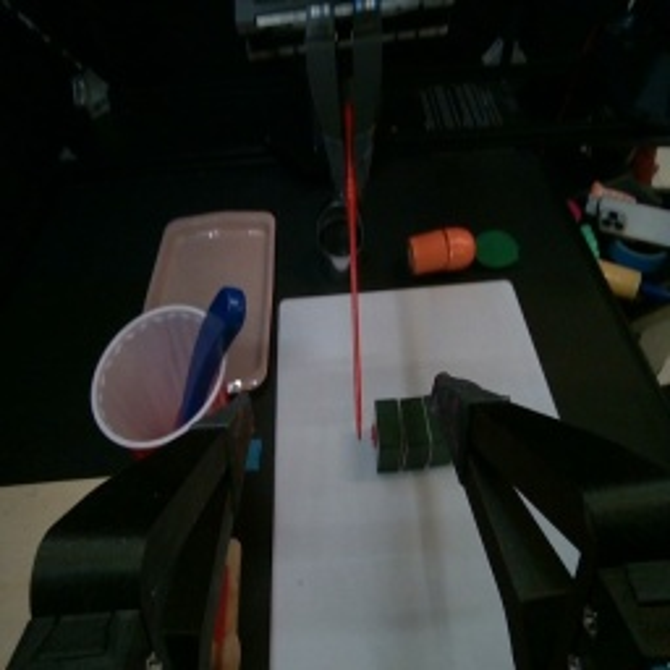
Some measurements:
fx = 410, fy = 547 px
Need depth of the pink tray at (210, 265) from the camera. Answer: Around 0.514 meters.
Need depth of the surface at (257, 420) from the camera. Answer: Around 0.402 meters.
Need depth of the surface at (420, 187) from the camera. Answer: Around 0.562 meters.
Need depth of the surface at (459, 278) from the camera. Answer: Around 0.474 meters.
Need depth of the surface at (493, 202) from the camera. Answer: Around 0.538 meters.
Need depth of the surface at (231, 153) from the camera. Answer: Around 0.620 meters.
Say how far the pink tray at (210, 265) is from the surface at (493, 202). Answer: Around 0.377 meters.
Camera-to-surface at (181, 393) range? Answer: Around 0.372 meters.
